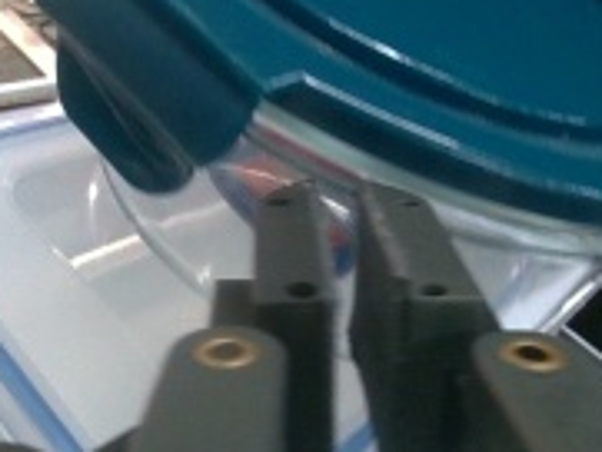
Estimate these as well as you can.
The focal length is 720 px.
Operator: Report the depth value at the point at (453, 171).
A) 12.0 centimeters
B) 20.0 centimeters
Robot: A
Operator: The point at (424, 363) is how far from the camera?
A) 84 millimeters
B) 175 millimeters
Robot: A
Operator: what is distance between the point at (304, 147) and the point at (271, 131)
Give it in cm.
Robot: 0.6 centimeters
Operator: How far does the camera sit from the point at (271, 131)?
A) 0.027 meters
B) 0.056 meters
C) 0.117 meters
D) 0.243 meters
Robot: C
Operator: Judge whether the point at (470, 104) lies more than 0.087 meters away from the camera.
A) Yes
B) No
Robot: A
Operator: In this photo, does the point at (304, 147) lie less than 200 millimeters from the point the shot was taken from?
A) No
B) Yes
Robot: B
